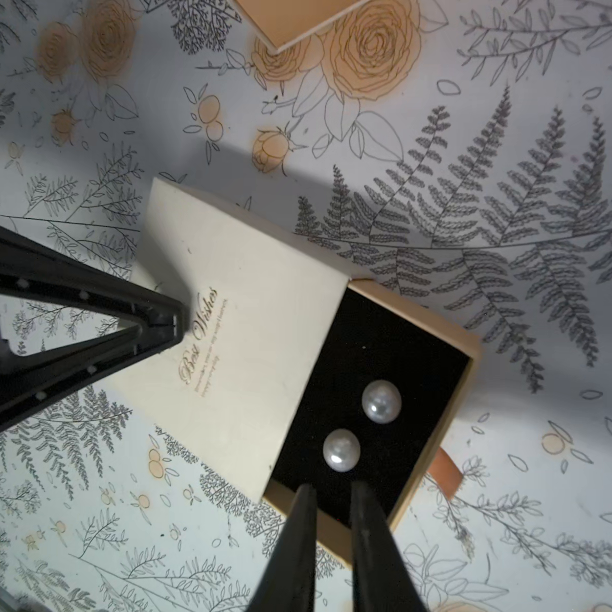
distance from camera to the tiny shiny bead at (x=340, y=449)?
12.2 centimetres

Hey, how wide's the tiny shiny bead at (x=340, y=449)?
1.3 centimetres

